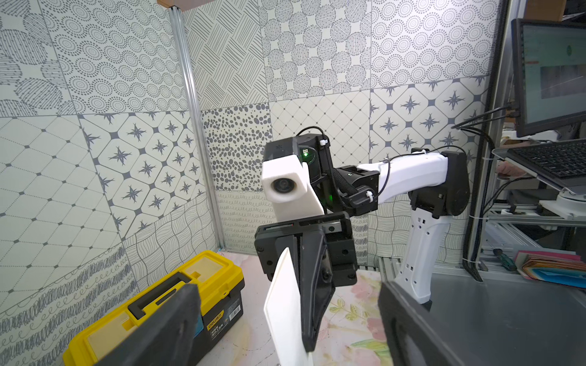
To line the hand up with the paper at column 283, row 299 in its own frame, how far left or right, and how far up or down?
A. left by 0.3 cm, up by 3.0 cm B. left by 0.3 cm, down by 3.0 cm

B. left by 0.3 cm, down by 3.0 cm

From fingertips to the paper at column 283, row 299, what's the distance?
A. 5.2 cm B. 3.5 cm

B. 3.5 cm

